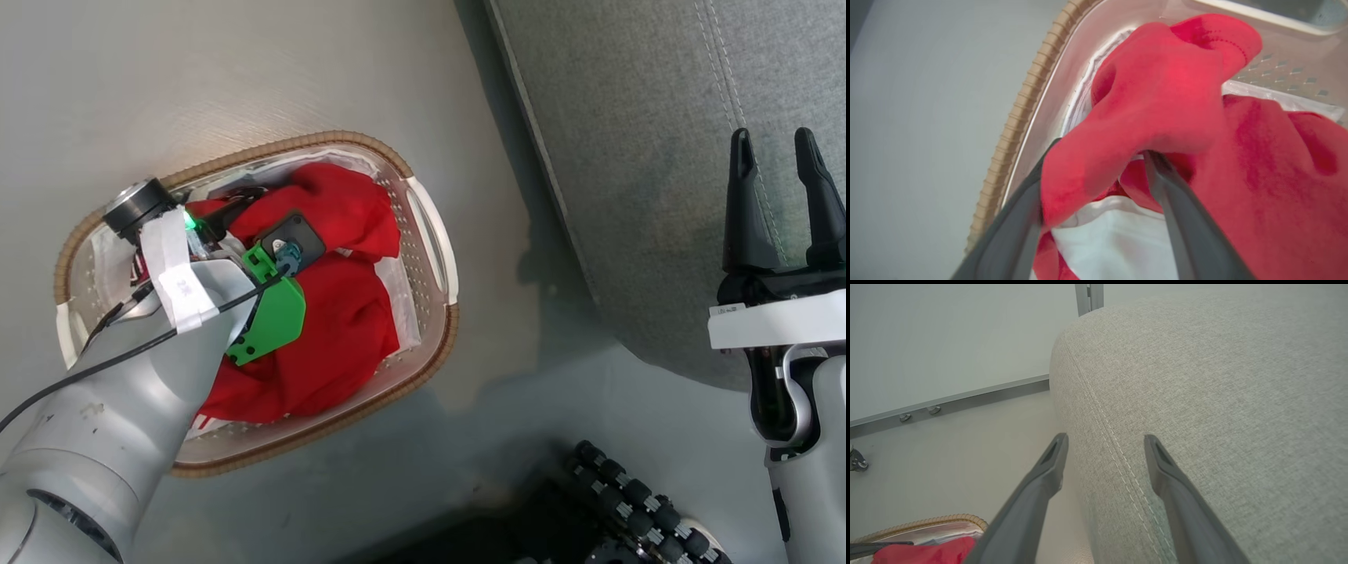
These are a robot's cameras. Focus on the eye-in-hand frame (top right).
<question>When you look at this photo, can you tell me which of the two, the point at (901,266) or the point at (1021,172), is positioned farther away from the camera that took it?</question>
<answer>The point at (901,266).</answer>
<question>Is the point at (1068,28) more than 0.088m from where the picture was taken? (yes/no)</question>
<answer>Yes.</answer>
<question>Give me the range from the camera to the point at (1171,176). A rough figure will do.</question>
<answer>0.08m.</answer>
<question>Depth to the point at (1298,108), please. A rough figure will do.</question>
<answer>0.15m.</answer>
